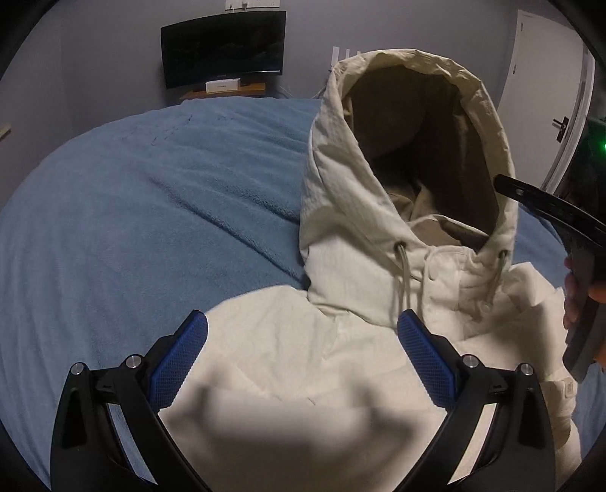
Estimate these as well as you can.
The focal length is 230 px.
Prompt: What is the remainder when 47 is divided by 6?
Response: 5

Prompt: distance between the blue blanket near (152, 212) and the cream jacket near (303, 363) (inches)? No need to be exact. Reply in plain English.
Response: Somewhere around 11 inches.

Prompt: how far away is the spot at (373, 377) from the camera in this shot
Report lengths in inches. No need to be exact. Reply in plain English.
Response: 6 inches or so.

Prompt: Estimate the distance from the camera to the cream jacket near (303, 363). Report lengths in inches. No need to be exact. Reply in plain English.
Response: Its depth is about 7 inches.

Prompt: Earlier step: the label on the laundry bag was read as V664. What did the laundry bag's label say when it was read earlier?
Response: V664

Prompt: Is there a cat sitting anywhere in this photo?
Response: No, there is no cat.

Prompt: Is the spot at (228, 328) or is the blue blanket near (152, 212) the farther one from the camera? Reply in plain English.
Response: Looks like the blue blanket near (152, 212).

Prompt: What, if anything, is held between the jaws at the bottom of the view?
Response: Nothing is gripped; the jaws are open over cream fabric.

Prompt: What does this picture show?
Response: A cream hooded garment lies on a blue-covered bed in front of an open gripper, with a dark screen and a white door in the background and part of another handheld device at the right.

